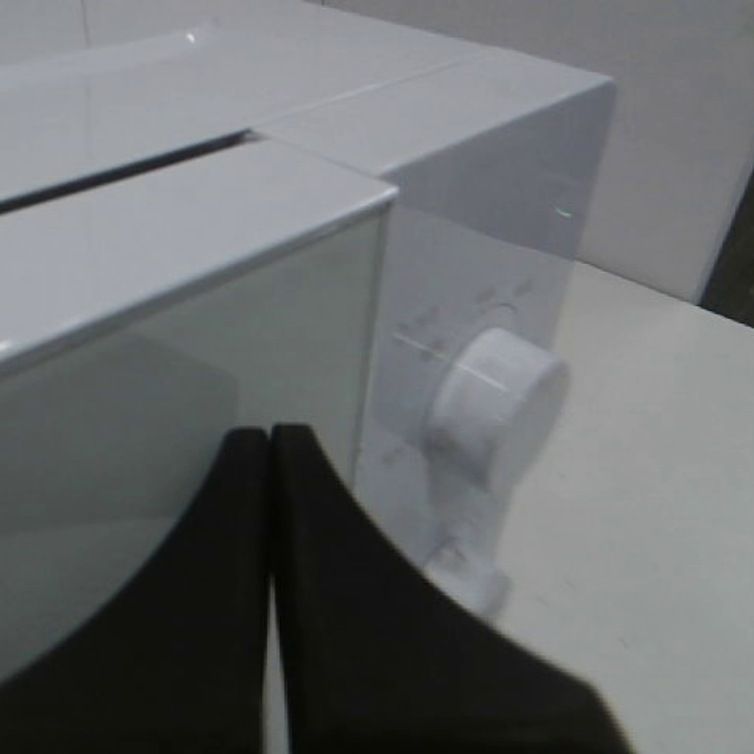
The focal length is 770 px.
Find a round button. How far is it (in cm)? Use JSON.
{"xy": [500, 396], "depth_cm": 17.1}
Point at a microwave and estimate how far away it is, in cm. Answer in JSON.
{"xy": [193, 223], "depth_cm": 11.0}
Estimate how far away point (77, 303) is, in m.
0.093
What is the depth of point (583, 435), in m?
0.465
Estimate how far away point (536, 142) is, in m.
0.160
